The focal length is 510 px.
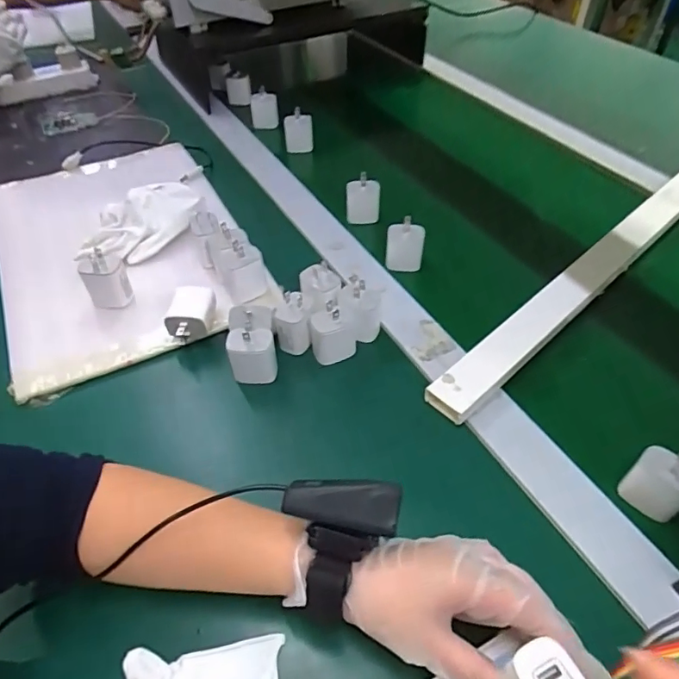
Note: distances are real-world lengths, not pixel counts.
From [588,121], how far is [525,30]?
0.275 metres

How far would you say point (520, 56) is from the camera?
48.13 inches

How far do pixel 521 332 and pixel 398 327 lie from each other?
0.121 meters

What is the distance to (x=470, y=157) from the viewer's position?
35.07 inches

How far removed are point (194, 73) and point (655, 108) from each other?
42.28 inches

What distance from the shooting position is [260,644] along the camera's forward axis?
336mm

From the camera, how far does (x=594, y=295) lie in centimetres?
53.6

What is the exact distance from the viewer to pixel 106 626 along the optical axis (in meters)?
0.337

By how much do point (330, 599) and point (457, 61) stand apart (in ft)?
3.700

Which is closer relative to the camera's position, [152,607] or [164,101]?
[152,607]

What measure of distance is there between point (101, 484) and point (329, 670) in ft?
0.640

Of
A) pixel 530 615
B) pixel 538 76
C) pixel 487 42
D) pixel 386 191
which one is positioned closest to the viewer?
pixel 530 615

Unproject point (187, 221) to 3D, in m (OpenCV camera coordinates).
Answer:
(-0.179, -0.139, 0.596)

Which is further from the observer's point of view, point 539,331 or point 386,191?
point 386,191

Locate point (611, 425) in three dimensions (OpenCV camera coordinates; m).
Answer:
(0.282, 0.089, 0.535)

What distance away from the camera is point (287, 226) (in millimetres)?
745

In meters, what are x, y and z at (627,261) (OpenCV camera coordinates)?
(0.318, -0.086, 0.568)

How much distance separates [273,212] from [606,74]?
1000 millimetres

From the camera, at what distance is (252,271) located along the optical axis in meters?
0.526

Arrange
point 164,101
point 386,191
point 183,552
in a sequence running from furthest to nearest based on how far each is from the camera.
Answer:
point 164,101 → point 386,191 → point 183,552

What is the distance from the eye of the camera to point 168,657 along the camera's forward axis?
0.330 m

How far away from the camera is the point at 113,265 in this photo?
1.700 feet

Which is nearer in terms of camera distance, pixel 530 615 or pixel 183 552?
pixel 530 615
